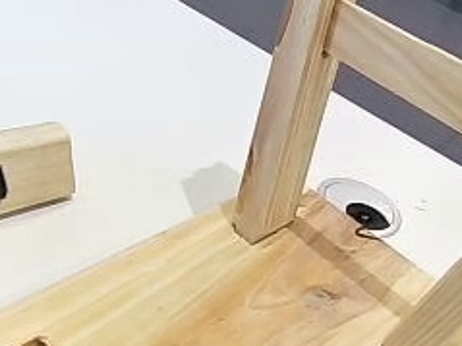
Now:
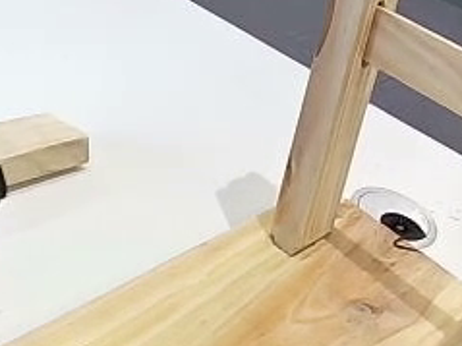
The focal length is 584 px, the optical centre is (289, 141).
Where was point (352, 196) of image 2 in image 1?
[318, 186]
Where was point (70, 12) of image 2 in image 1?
[39, 1]
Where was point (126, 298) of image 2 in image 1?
[83, 284]
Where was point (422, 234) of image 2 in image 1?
[386, 224]
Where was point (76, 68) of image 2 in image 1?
[42, 57]
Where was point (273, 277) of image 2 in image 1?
[233, 264]
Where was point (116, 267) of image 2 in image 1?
[76, 255]
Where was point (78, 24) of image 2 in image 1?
[46, 12]
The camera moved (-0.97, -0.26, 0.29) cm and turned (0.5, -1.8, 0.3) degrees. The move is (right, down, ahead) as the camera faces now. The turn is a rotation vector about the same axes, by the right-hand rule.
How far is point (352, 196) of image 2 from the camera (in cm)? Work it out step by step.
In image 1: (318, 186)
Lens distortion: small
Corrected for the turn = (318, 186) rotated by (-0.5, 1.8, -0.3) degrees = (337, 191)
Disparity in x = 337 - 352 = -15 px
Pixels from centre = 337 - 289 = 48 px
Depth = (focal length * move right - pixels from centre * move ahead) / disparity = (584 * (-0.97) - 48 * 0.29) / (-15) = (-566.48 - 13.92) / (-15) = -580.4 / (-15) = 38.7 cm
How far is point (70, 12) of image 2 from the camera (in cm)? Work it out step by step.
In image 1: (39, 1)
Lens distortion: small
Corrected for the turn = (39, 1) rotated by (-0.5, 1.8, -0.3) degrees = (60, 9)
Disparity in x = 60 - 70 = -10 px
Pixels from centre = 60 - 289 = -229 px
Depth = (focal length * move right - pixels from centre * move ahead) / disparity = (584 * (-0.97) - (-229) * 0.29) / (-10) = (-566.48 - (-66.41)) / (-10) = -500.07 / (-10) = 50.0 cm
